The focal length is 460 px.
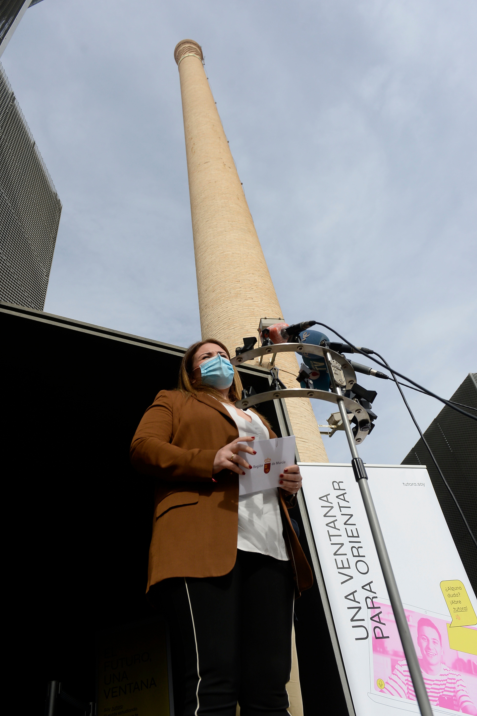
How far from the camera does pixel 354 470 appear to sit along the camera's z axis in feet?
4.58

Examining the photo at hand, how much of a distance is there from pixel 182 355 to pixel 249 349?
1.70ft

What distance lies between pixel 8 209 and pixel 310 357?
5.94 meters

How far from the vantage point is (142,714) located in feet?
6.76

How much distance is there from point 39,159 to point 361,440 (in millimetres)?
8936

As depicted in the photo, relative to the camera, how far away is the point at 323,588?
2.00 m

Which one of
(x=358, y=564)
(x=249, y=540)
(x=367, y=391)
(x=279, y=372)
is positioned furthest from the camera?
(x=279, y=372)

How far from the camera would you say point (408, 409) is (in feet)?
7.04

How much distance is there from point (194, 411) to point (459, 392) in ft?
14.2

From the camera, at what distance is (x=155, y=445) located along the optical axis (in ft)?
4.23

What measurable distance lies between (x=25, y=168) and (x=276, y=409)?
7.31m

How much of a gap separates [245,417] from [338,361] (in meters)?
0.43

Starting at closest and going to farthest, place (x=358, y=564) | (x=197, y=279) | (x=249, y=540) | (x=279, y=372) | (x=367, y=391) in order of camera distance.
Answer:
(x=249, y=540)
(x=367, y=391)
(x=358, y=564)
(x=279, y=372)
(x=197, y=279)

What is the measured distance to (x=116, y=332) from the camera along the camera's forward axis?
2169mm

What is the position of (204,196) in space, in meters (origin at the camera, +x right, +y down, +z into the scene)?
(-0.55, -2.63, 7.58)

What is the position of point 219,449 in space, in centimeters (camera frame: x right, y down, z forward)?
(-5, 26, 131)

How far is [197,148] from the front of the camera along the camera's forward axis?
886 cm

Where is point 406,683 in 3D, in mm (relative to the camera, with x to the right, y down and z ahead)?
(760, 1470, 2083)

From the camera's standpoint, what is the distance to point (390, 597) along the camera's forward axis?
3.69ft

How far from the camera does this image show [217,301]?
5705mm

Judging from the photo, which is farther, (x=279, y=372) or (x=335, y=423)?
(x=279, y=372)

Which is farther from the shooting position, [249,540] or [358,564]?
[358,564]

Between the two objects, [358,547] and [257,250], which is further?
[257,250]
